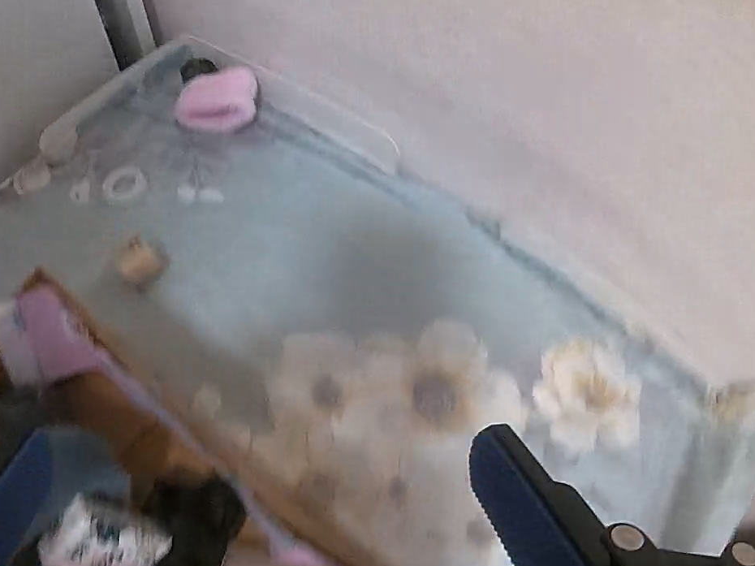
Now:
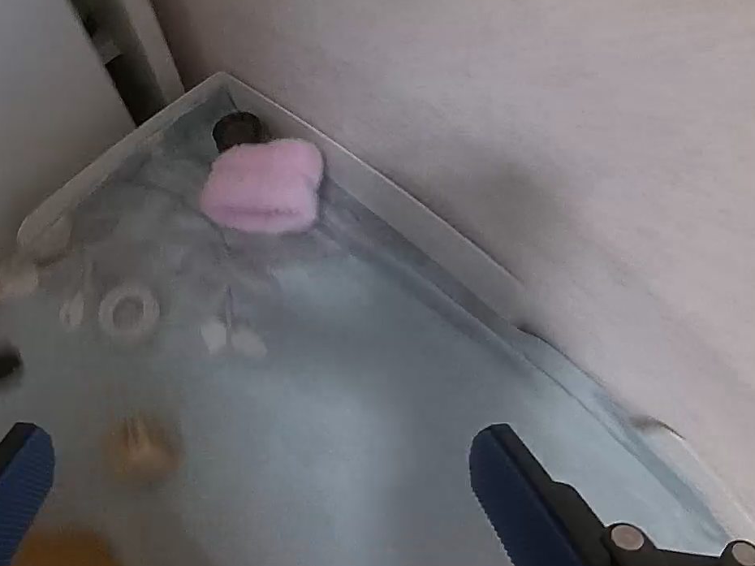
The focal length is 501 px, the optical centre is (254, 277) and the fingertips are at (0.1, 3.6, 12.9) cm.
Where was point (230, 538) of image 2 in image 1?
[206, 317]
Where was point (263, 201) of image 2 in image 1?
[218, 103]
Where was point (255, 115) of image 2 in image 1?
[209, 60]
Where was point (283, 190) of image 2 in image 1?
[231, 97]
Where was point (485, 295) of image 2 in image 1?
[373, 153]
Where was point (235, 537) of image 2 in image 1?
[209, 316]
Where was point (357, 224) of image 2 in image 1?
[281, 120]
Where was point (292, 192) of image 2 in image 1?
[238, 98]
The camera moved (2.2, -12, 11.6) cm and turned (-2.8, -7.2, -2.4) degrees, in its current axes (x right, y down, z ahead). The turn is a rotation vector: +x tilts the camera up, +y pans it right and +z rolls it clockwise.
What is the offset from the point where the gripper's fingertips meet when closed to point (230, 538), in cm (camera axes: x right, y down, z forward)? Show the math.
Match in image 1: (206, 317)
Lens distortion: too large to triangulate
Estimated depth ≈ 22.6 cm
Right of the camera ≈ -1.2 cm
Down from the camera ≈ 13.0 cm
Offset = (right, down, depth) - fingertips = (-1.2, 13.0, 22.6) - (0.1, 3.6, 12.9) = (-1.3, 9.4, 9.7) cm
Between the fingers? no
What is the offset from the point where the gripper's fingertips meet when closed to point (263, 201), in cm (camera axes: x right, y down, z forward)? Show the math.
Match in image 1: (218, 103)
Lens distortion: small
With the camera's turn undone = (218, 103) rotated by (2.8, 7.2, 2.4) degrees = (289, 75)
Disparity in y = 75 - 201 = -126 px
Pixels from centre = 75 - 277 = -202 px
Depth = (focal length * move down - pixels from centre * move ahead) / disparity = (501 * (-12) - (-202) * 11.6) / (-126) = (-6012 - (-2343.2)) / (-126) = -3668.8 / (-126) = 29.1 cm
Right of the camera = (x - centre x) * depth / focal length = (263 - 254) * 29.1 / 501 = 0.5 cm
Down from the camera = (y - centre y) * depth / focal length = (201 - 277) * 29.1 / 501 = -4.4 cm
Offset = (right, down, depth) - fingertips = (0.5, -4.4, 29.1) - (0.1, 3.6, 12.9) = (0.4, -8.0, 16.2) cm
Between the fingers? no
